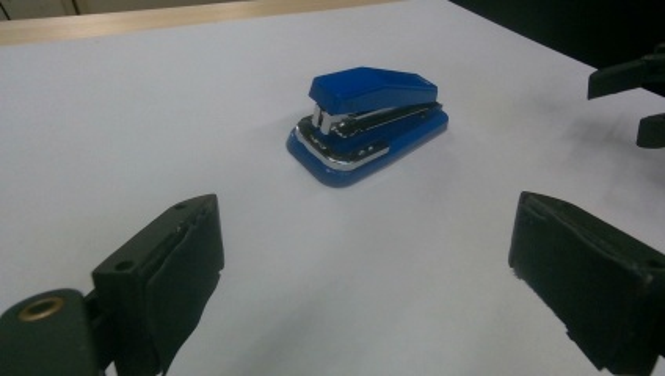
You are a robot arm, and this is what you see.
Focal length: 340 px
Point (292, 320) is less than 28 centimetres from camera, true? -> Yes.
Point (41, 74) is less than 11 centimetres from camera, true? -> No.
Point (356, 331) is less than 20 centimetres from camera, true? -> Yes.
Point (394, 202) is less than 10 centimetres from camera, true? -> No.
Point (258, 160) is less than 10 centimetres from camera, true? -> No.
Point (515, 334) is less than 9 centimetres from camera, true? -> No.
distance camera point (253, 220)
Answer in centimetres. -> Depth: 18.7 centimetres.
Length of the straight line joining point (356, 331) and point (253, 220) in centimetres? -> I'd say 7.9 centimetres.
